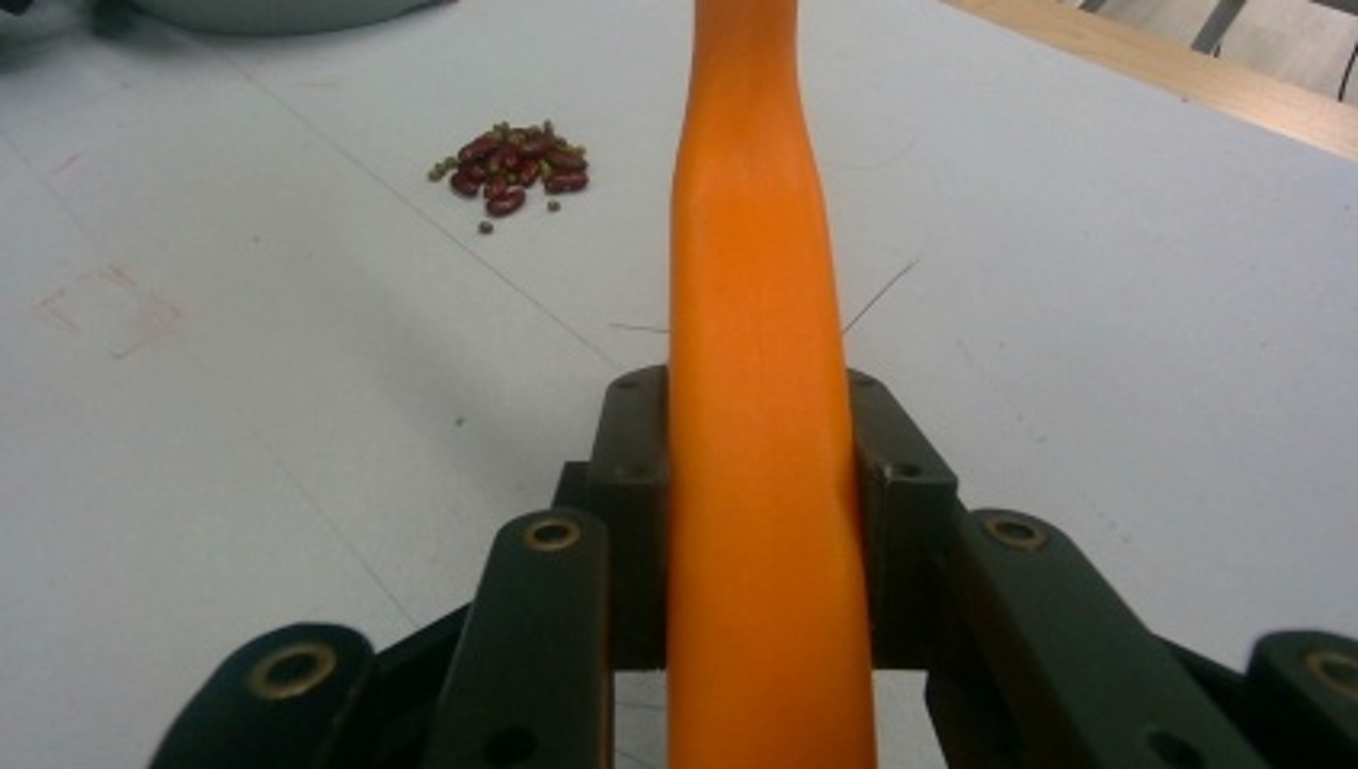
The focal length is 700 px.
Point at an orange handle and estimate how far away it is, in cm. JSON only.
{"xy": [770, 661], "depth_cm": 7.2}
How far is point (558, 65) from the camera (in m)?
0.329
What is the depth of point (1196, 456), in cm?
21.1
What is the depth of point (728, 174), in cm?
10.6
